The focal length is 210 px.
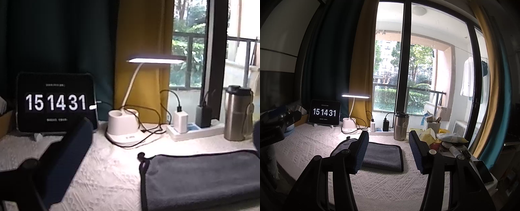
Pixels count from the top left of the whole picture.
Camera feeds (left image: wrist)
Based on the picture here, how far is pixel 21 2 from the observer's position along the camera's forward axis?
54.5cm

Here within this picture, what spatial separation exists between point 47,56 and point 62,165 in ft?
1.968

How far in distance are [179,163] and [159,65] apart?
11.22 inches

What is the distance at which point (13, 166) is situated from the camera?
411 millimetres

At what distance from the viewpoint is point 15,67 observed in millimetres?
620

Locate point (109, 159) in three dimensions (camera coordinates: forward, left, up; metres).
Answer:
(0.495, 0.053, -0.132)

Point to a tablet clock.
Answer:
[56, 104]

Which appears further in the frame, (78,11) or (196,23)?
(196,23)

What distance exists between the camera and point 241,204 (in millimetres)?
315

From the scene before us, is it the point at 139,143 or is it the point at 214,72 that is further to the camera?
the point at 214,72

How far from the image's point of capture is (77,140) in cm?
10.3

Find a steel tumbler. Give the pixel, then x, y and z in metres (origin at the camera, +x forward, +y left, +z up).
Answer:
(236, 112), at (0.541, -0.301, -0.030)

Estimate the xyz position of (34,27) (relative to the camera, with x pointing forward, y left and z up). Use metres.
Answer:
(0.577, 0.314, 0.226)

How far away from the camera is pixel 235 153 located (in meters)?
0.483

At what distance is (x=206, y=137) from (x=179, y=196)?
0.318 metres

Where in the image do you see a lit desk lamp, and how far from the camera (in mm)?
(126, 116), 602 mm

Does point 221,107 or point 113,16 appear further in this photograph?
point 221,107

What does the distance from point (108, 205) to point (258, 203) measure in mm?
274

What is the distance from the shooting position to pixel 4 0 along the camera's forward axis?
517 mm

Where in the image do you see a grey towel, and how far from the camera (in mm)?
[206, 178], 400 mm

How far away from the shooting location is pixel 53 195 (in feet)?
0.266
